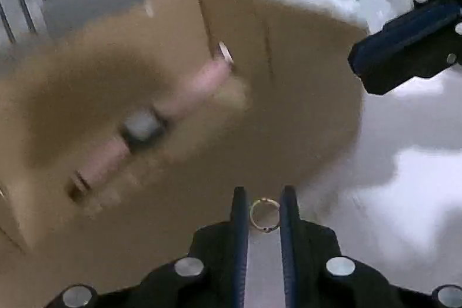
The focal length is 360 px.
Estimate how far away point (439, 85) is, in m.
0.355
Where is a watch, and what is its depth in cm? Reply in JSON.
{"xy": [143, 126], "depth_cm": 32.0}
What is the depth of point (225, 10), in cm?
35.2
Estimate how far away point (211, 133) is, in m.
0.327
